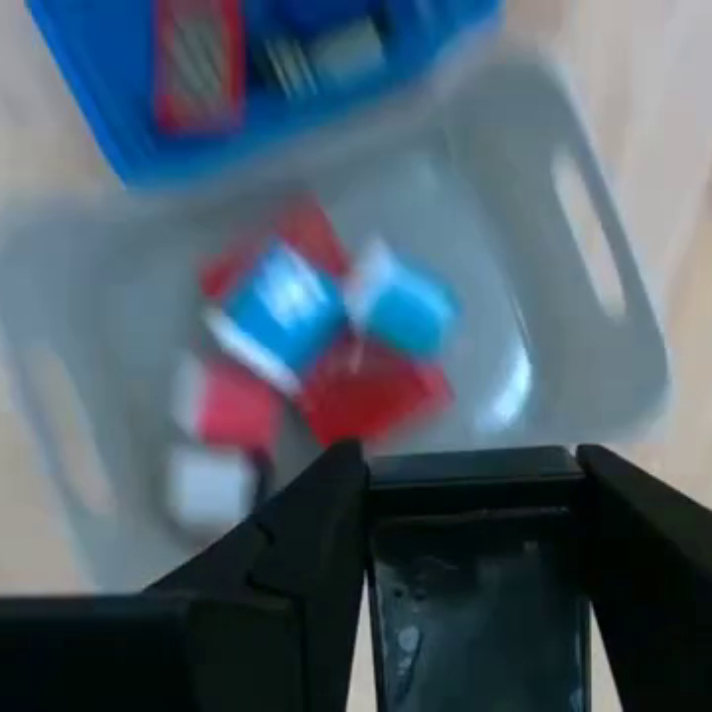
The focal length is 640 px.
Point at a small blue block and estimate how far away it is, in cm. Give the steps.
Position in the image: (400, 305)
Edges: (354, 275), (446, 336)
Size in the image = √((446 − 354)² + (336 − 275)²) = 110 px
Actual size ≈ 3.8 cm
Depth = focal length × actual size / size in the image = 640 × 3.8 / 110 = 22.1 cm
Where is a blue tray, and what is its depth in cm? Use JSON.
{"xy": [97, 30], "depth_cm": 26.9}
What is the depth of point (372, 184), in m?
0.281
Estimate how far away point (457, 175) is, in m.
0.285
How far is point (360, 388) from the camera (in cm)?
24.9
